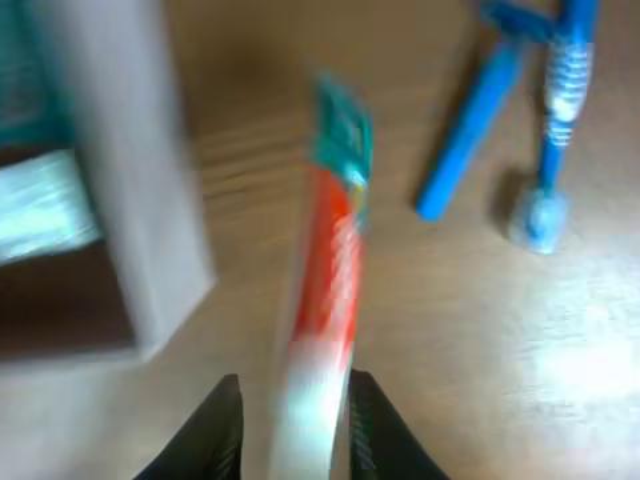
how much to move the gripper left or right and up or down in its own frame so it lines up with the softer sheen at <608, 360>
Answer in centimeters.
Right 19.8 centimeters, down 10.6 centimeters.
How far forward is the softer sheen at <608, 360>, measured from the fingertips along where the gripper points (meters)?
Approx. 0.137 meters.
